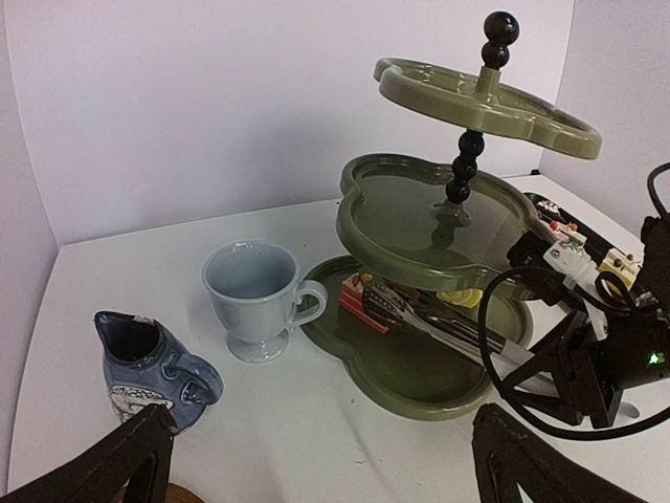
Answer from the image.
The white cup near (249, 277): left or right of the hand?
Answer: Left.
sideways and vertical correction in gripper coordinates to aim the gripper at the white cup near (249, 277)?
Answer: 7.5 cm left and 9.1 cm down.
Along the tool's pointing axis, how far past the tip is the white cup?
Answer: 24.2 cm.
